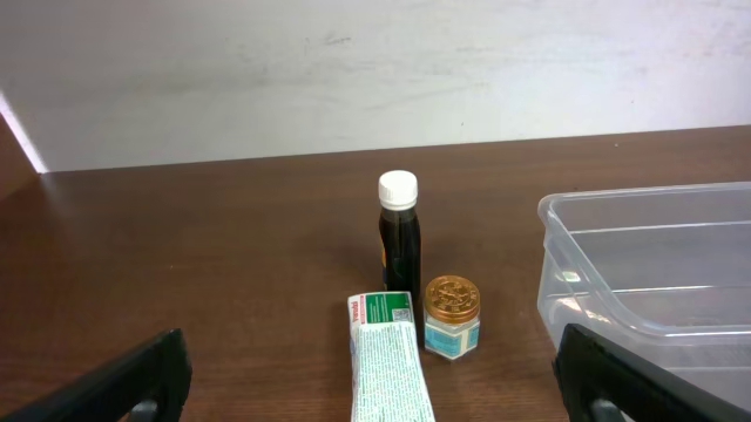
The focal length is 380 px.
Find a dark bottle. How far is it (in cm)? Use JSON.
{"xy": [400, 240], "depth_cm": 30.2}
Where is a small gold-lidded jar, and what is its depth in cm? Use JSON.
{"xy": [452, 293], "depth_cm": 27.1}
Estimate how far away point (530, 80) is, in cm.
57.2
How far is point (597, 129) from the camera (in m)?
0.616
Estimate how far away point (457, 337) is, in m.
0.266
